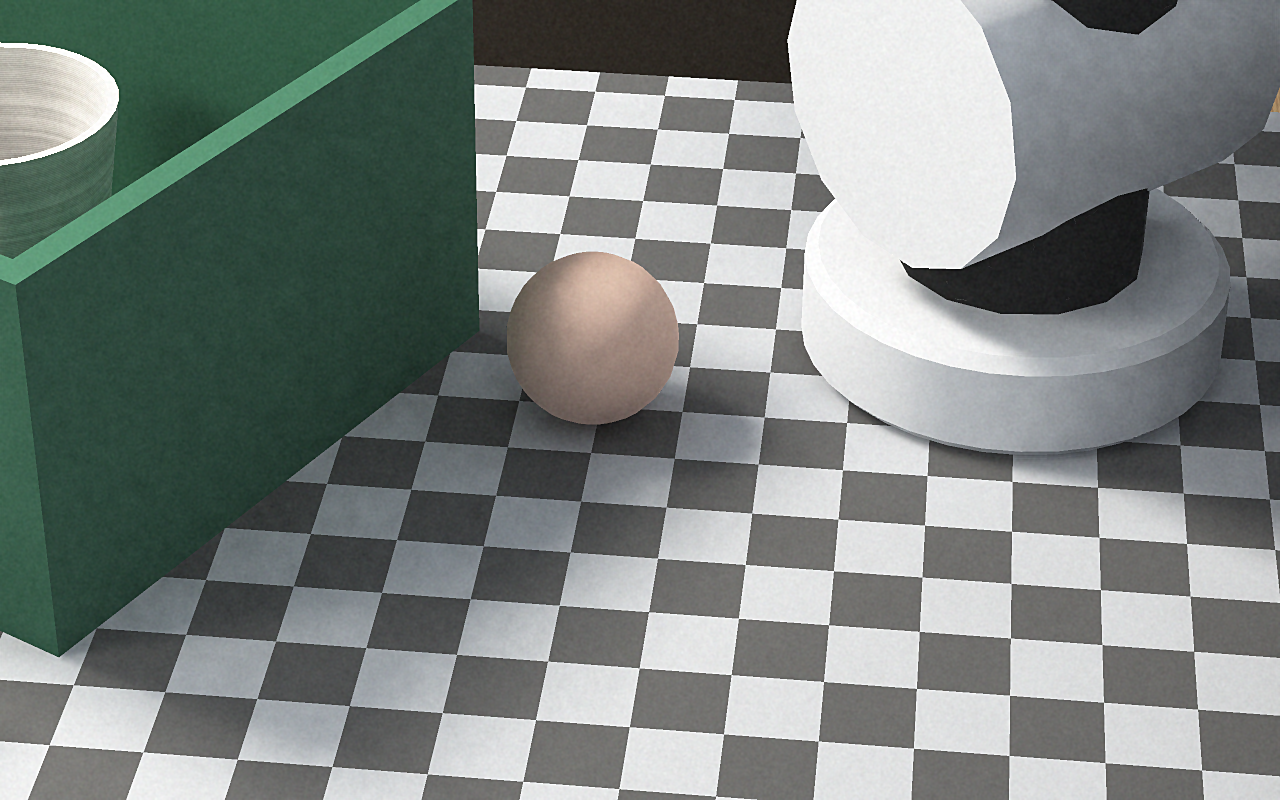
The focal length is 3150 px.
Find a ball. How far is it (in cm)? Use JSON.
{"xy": [592, 338], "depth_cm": 92.8}
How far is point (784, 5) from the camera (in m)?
1.435
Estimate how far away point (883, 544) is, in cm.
91.2
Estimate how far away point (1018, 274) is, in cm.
94.3
